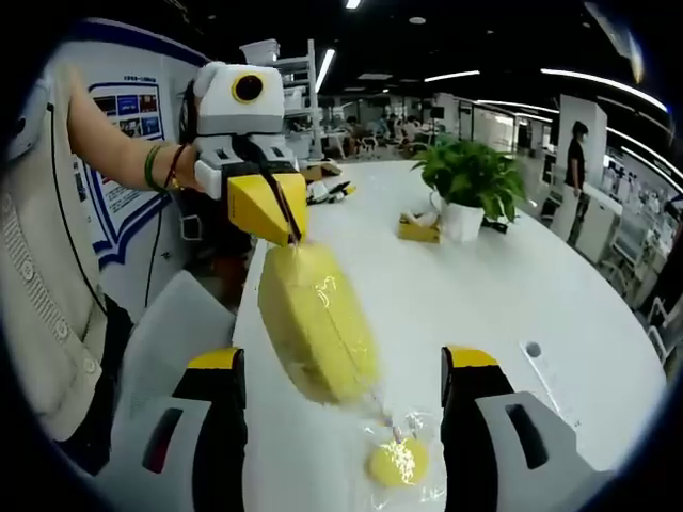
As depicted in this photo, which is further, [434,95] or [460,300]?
[434,95]

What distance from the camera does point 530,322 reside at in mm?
363

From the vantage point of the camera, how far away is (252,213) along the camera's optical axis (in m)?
0.108

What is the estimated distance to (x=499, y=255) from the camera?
58.1 cm

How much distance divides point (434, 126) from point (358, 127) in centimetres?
202.9

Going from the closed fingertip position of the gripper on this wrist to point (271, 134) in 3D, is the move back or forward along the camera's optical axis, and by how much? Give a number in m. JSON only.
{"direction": "forward", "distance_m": 0.051}

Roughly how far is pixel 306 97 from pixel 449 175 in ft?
6.778

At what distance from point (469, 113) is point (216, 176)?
6298mm

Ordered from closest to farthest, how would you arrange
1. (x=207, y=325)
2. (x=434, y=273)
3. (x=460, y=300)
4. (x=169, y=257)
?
(x=207, y=325), (x=460, y=300), (x=434, y=273), (x=169, y=257)

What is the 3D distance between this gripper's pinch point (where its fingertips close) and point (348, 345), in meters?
0.035

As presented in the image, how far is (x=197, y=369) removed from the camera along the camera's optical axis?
7.5 cm

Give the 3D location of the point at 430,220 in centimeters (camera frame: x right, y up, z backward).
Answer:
(26.7, 9.8, -64.9)

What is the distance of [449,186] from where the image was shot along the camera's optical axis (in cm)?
57.9

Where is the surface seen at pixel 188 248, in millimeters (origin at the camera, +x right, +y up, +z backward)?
(-1569, 42, -1891)

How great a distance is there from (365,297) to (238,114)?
0.435m

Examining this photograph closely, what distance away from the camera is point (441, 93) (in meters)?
4.285

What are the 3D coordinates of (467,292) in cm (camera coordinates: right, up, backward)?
(29.8, -9.7, -47.4)

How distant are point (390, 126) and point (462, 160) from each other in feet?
18.627

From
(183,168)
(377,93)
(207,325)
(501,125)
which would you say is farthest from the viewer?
(377,93)

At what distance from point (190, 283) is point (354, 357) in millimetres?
422

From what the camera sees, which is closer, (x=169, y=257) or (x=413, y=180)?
(x=413, y=180)

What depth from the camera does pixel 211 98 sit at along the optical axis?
0.126 meters

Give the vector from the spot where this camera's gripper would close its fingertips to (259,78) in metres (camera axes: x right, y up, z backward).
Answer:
(-0.081, 0.200, -0.009)

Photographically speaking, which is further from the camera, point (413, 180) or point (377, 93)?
point (377, 93)

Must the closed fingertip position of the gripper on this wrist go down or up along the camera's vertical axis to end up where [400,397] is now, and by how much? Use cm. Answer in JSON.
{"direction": "down", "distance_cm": 17.7}

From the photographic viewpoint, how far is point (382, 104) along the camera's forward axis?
4976 millimetres

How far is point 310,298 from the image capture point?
0.333 feet
